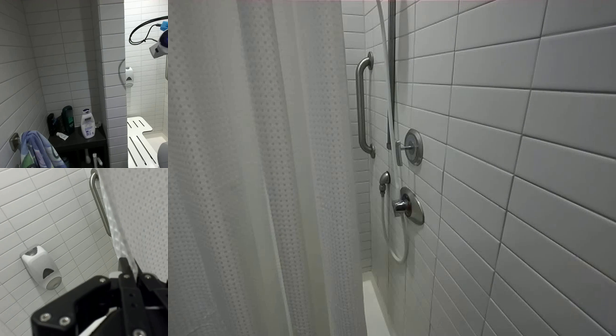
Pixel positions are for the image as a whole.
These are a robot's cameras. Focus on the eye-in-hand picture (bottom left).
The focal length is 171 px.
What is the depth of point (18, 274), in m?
1.080
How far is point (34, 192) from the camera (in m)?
1.011
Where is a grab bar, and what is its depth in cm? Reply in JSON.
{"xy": [99, 205], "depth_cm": 120.2}
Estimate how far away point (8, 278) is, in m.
1.050
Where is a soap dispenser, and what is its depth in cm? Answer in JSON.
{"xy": [41, 268], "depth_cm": 103.4}
